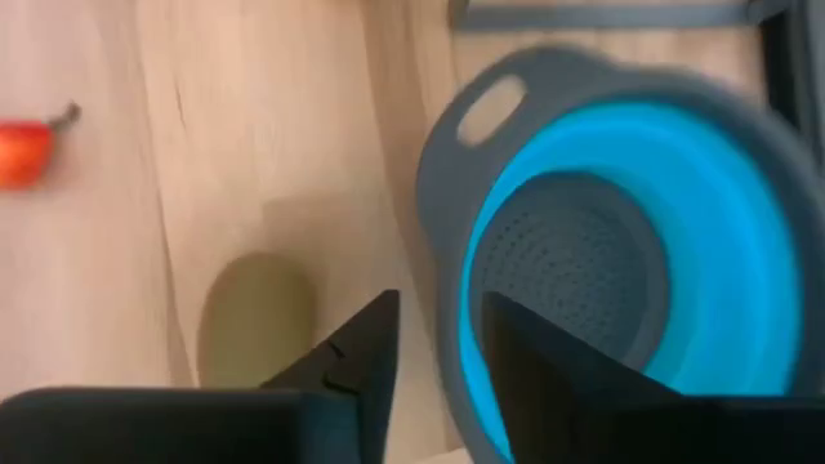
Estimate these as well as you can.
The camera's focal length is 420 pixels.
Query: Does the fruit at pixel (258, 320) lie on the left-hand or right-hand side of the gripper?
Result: left
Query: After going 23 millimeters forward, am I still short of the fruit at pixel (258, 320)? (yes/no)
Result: yes
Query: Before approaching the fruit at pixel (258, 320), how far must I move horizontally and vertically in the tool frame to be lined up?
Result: 72 millimeters to the left / 37 millimeters down
